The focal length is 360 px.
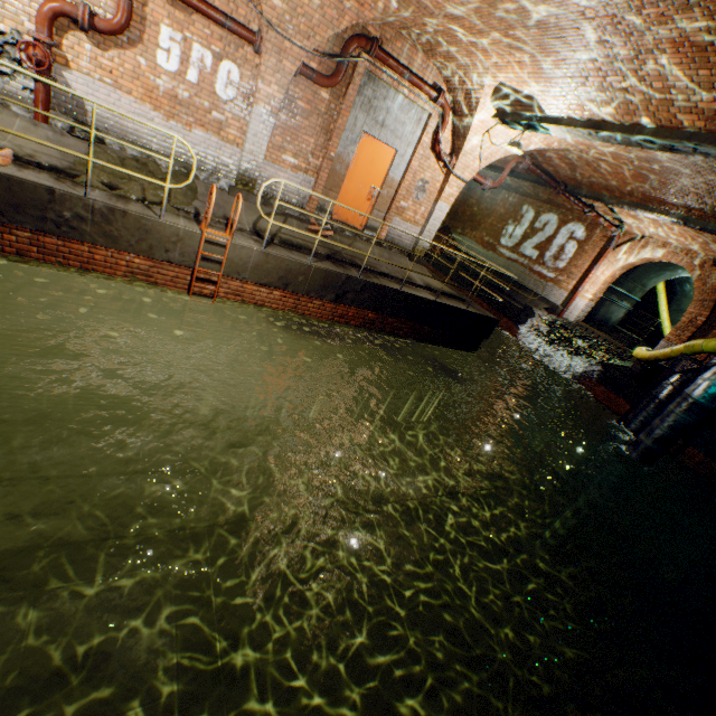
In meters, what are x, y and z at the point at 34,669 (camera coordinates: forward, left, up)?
(4.90, 4.43, -4.26)

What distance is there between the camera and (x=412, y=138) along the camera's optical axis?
9031mm

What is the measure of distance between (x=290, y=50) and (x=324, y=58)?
695 millimetres

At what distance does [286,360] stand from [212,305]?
232 centimetres

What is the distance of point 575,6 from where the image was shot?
454 centimetres

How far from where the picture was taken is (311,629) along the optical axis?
671 cm

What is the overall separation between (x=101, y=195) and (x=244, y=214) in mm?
2739

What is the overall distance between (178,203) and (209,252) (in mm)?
1210

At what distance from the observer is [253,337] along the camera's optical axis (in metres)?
7.97

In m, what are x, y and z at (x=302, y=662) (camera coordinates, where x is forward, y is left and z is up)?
(6.21, 0.96, -5.29)

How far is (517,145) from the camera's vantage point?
800 cm

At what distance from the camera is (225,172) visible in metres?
7.91

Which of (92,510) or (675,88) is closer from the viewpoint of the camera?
(675,88)

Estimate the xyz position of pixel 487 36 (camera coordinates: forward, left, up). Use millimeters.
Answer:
(6184, -2232, 5556)

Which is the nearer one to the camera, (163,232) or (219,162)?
(163,232)

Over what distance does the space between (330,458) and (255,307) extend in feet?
15.6

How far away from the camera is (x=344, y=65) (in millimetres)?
7504

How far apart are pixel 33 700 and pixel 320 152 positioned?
34.8 ft

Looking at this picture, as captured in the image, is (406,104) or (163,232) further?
(406,104)

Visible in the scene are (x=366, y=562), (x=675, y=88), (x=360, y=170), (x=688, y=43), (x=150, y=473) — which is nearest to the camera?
(x=688, y=43)

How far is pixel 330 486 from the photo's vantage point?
940 cm

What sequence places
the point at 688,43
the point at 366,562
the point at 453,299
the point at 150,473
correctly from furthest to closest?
the point at 453,299
the point at 366,562
the point at 150,473
the point at 688,43

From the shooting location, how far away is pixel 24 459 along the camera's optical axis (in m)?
6.54
